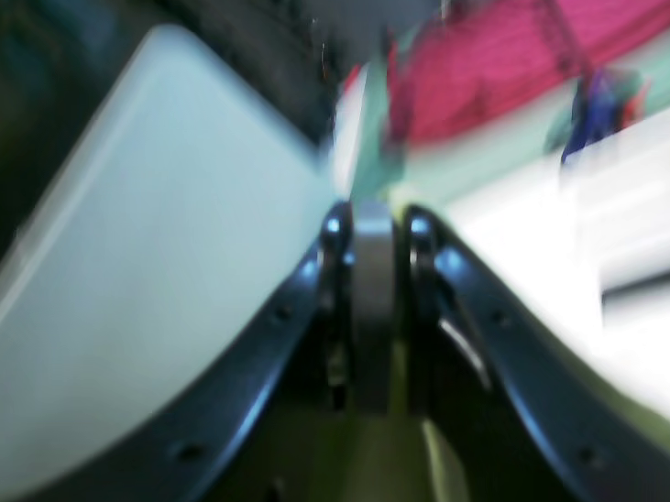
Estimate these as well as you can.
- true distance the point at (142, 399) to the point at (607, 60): 84.6cm.
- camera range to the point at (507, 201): 76.1cm.
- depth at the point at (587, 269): 58.9cm.
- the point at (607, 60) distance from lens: 73.9cm.
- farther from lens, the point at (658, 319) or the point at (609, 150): The point at (609, 150).
